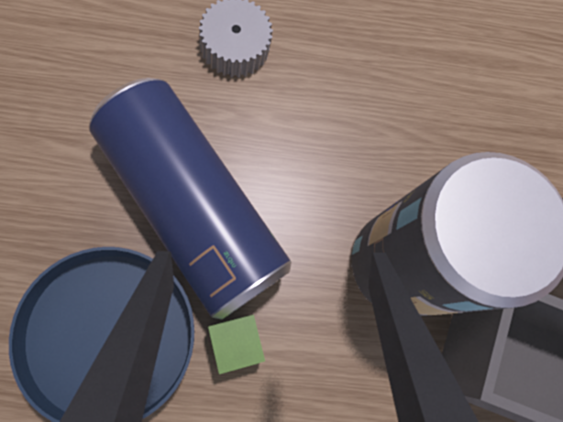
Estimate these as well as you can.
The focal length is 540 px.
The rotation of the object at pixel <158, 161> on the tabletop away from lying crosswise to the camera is 55°.
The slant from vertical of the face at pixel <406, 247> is 0°.
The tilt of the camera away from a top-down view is 15°.
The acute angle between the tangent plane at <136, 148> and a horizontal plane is 27°.
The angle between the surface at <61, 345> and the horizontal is 0°.
